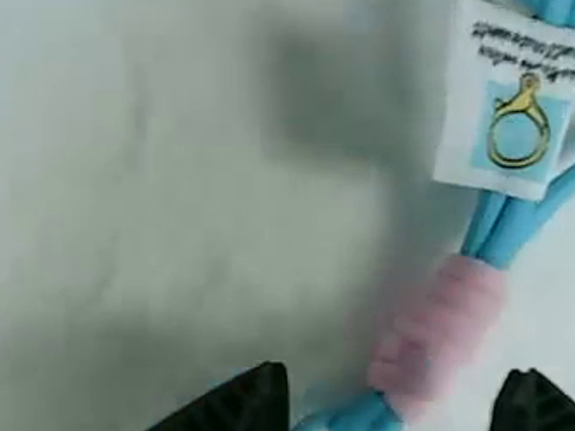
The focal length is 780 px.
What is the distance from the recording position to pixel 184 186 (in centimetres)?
17.8

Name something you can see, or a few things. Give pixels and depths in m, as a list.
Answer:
- pink sleeve (437, 333): 0.156 m
- white tag (522, 96): 0.154 m
- white table (23, 128): 0.183 m

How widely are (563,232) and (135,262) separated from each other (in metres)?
0.096

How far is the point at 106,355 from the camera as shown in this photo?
175 millimetres

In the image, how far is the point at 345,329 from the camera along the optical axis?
0.556 ft

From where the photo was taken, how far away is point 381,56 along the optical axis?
0.587ft

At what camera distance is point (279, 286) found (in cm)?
17.2

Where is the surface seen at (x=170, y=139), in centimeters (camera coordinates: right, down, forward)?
(-2.6, -1.7, 17.9)

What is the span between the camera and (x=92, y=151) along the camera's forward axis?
181 millimetres

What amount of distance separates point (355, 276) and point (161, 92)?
0.196 feet

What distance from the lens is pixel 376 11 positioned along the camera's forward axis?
0.180 meters

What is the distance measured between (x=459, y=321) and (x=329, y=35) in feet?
0.233

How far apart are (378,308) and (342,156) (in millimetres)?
35

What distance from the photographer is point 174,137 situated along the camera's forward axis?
17.9 cm

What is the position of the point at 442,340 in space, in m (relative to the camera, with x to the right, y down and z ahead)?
(0.031, 0.025, 0.156)
